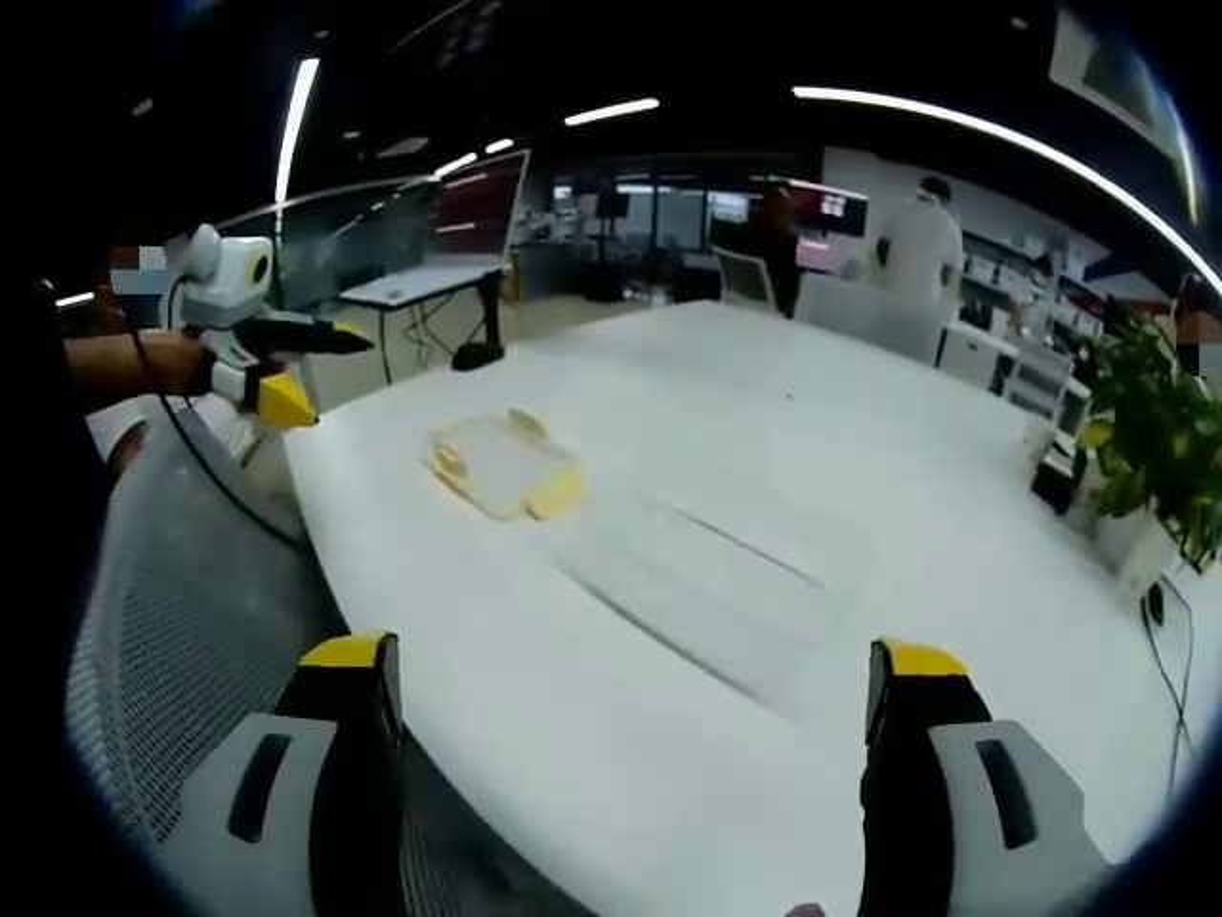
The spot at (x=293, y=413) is 13.1 cm above the work surface.
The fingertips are 10.2 cm off the work surface.
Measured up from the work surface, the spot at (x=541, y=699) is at 0.0 cm.
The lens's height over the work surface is 21.8 cm.
